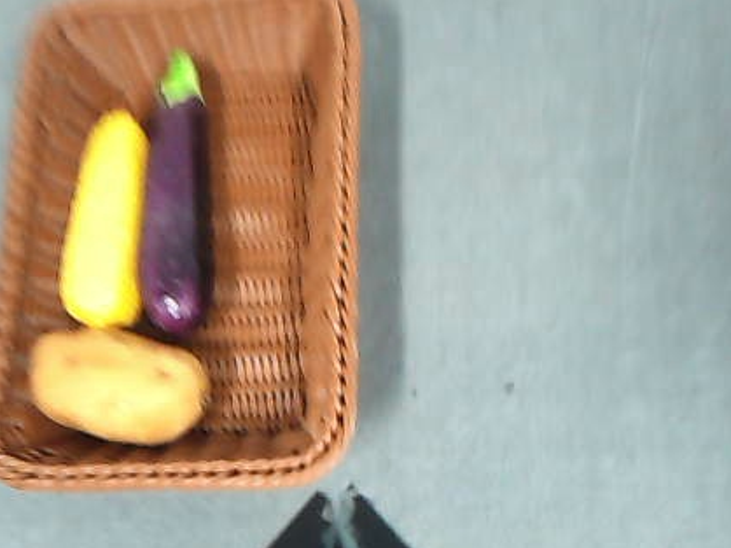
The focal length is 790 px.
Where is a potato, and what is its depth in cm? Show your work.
Location: (118, 386)
Opposite edges: (30, 368), (205, 403)
Apparent size = sqrt((205 - 30)**2 + (403 - 368)**2) = 178 px
True size ~ 8.9 cm
Depth = focal length * true size / apparent size = 790 * 8.9 / 178 = 39.5 cm
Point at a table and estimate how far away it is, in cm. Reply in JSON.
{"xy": [612, 289], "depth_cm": 44.2}
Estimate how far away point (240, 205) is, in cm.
47.2
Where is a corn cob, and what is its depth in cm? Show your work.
Location: (104, 216)
Opposite edges: (68, 216), (141, 220)
Apparent size = sqrt((141 - 68)**2 + (220 - 216)**2) = 73 px
True size ~ 4.2 cm
Depth = focal length * true size / apparent size = 790 * 4.2 / 73 = 45.5 cm
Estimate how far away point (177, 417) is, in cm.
39.7
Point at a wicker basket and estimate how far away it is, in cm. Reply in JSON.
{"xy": [256, 230], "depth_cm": 46.7}
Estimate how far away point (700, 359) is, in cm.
42.8
